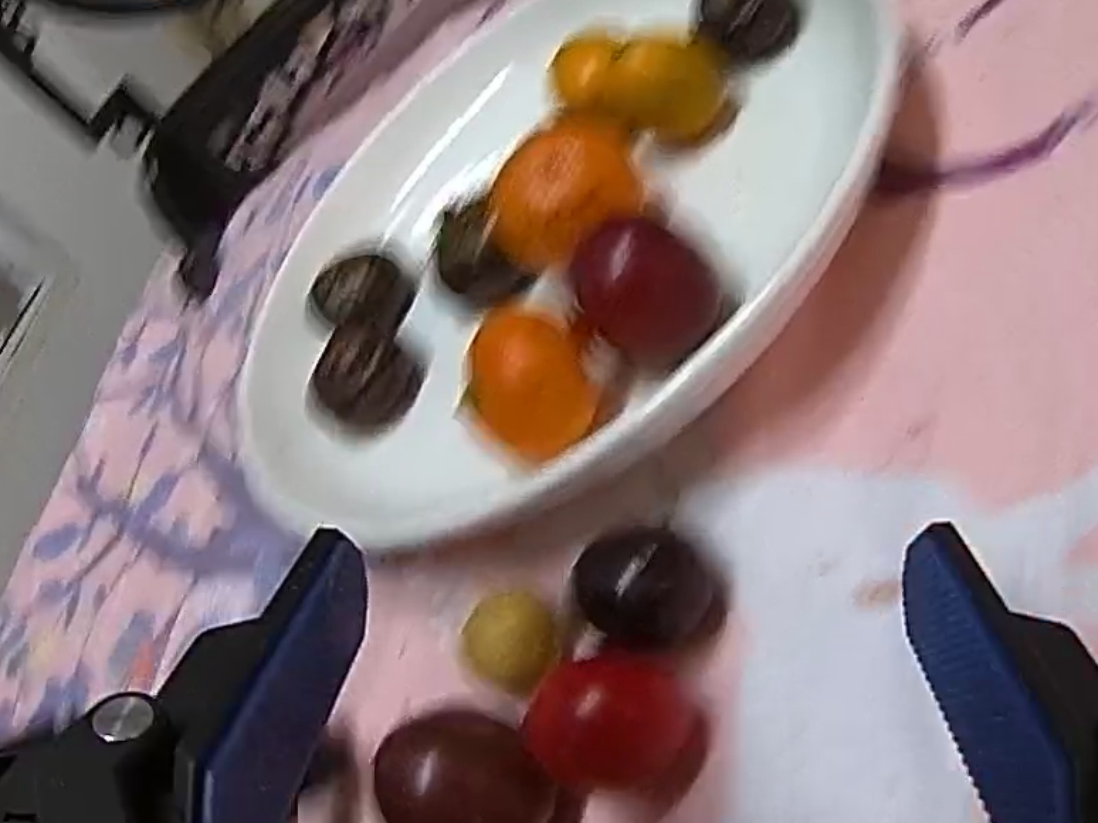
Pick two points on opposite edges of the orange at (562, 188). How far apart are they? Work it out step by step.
True span ≈ 4.9 cm
Edge pixels: (493, 238), (628, 141)
Span in the image = √((628 − 493)² + (238 − 141)²) = 166 px
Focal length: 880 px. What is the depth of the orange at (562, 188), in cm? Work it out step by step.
Distance = focal length × true span / span in the image = 880 × 4.9 / 166 = 26.0 cm
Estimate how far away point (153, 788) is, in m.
0.066
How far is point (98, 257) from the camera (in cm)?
126.2
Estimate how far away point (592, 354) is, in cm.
22.9
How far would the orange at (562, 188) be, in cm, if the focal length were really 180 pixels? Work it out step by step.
Distance = focal length × true span / span in the image = 180 × 4.9 / 166 = 5.3 cm
